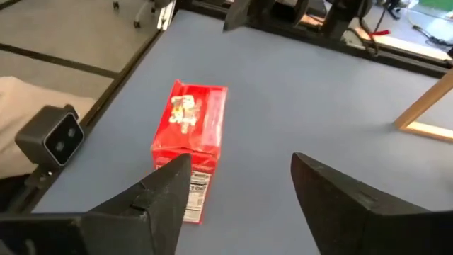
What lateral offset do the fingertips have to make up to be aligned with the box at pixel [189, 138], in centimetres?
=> left: 3.3
